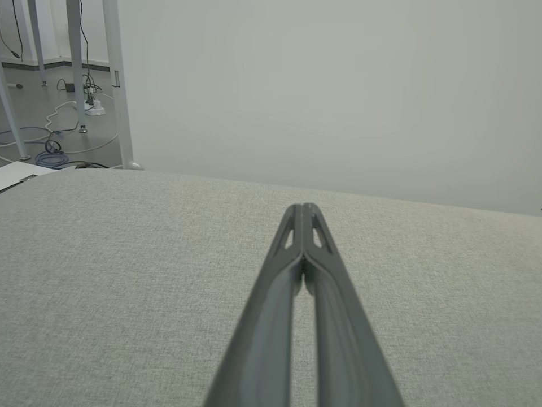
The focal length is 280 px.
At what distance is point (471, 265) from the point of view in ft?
1.049

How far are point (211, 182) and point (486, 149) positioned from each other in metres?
0.676

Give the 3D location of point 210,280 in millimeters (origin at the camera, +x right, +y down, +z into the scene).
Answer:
(-56, 71, 265)

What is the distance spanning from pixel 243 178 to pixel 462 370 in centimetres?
59.6

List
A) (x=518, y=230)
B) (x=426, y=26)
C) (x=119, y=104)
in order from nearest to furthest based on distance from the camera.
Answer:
1. (x=518, y=230)
2. (x=426, y=26)
3. (x=119, y=104)

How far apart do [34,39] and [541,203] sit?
316.0 cm

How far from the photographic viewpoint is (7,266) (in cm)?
26.1

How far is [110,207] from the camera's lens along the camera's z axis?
0.349 m

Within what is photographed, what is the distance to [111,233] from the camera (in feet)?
1.012

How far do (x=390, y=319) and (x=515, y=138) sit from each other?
2.240 ft

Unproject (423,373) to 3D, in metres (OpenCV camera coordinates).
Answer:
(0.120, 0.133, 0.208)

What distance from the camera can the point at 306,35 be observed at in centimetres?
53.5

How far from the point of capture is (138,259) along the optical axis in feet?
0.919

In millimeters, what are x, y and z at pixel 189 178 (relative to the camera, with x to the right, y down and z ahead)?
(-129, -41, 448)

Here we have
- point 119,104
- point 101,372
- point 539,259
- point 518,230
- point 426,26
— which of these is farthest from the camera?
point 119,104

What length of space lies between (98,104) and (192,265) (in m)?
1.884

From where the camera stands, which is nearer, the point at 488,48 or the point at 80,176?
the point at 80,176

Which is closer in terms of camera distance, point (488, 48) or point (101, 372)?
point (101, 372)

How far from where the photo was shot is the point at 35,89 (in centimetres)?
195.9

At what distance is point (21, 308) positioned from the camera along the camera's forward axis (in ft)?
0.743

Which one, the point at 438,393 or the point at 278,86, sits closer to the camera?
the point at 438,393

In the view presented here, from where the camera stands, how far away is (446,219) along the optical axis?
1.390ft

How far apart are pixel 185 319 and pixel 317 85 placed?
0.529m
